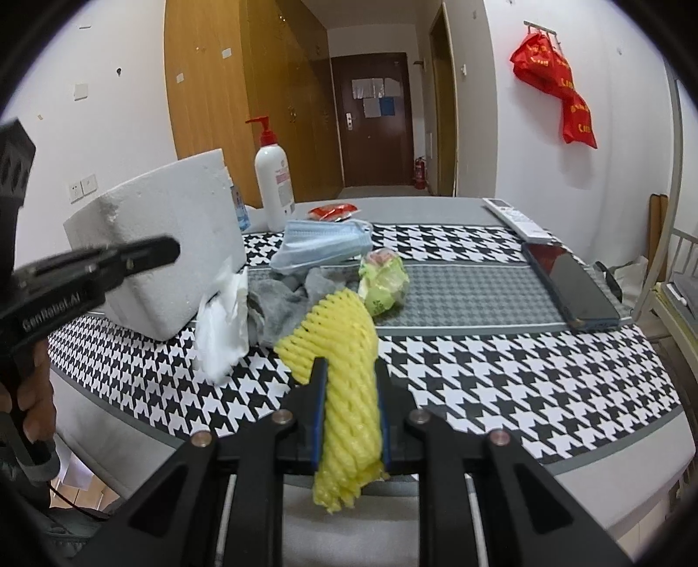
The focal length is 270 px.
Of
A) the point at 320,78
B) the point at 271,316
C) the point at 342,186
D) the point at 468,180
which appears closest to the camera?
the point at 271,316

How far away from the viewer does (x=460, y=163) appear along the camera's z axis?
166.5cm

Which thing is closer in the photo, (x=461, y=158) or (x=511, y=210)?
(x=511, y=210)

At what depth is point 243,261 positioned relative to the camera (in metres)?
0.34

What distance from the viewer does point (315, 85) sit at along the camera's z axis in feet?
7.13

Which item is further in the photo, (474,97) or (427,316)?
(474,97)

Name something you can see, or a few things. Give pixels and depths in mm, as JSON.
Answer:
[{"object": "white tissue pack", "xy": [223, 331], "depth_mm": 186}, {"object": "red packet", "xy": [333, 210], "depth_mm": 415}, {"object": "phone", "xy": [568, 283], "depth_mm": 222}, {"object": "grey sock", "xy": [279, 306], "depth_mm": 228}, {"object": "remote", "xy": [516, 221], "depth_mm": 350}, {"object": "pump bottle", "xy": [273, 183], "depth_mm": 383}]

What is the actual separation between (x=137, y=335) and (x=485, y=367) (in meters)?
0.36

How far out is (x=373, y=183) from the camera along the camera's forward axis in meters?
3.68

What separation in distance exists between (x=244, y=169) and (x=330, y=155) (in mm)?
1936

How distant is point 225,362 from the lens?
18.7 cm

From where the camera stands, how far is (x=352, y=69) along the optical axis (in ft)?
8.78

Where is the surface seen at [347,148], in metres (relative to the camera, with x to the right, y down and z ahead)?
(-0.025, -2.119, 3.418)

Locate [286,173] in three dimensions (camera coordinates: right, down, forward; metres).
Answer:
(-0.106, -0.206, 0.405)

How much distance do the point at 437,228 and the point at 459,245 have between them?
0.06 metres

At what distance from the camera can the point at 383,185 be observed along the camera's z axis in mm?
3670

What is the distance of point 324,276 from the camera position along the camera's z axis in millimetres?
261

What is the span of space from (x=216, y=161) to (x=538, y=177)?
56.22 inches
